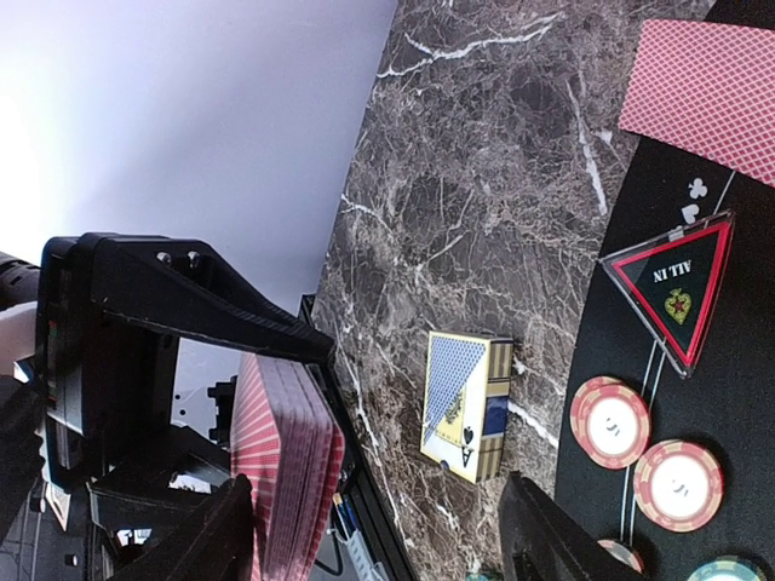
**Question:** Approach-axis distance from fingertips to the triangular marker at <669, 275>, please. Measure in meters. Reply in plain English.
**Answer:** Close to 0.073 m.

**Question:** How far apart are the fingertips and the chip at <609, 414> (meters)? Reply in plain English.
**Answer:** It's 0.128 m.

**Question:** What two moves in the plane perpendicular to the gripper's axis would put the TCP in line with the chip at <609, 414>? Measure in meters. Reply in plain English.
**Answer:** You'd move 0.107 m right and 0.035 m down.

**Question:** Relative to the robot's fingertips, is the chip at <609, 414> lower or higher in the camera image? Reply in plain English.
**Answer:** The chip at <609, 414> is higher in the camera image.

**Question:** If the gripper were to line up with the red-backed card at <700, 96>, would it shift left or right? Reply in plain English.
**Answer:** Confirmed: right.

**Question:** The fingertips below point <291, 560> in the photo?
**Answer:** No.

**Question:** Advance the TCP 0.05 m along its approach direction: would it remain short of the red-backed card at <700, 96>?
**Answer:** yes

